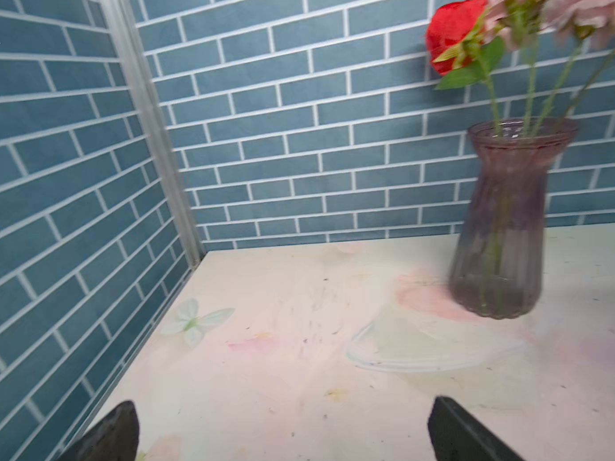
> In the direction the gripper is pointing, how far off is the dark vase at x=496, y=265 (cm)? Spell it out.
twenty-five centimetres
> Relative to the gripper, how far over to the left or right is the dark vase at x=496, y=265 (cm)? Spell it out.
right: twenty-six centimetres
